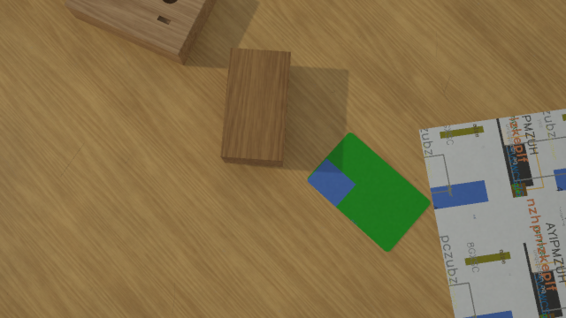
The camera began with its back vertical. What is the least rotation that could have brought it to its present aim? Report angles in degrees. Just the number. 81
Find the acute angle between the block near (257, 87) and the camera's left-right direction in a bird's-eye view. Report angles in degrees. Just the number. 86
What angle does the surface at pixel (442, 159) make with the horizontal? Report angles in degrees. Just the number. 0
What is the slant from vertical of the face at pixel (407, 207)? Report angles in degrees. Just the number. 90
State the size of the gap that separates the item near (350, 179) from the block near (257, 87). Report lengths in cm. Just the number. 2.2
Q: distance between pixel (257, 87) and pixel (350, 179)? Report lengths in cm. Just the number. 10.3
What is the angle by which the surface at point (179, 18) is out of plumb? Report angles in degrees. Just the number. 90
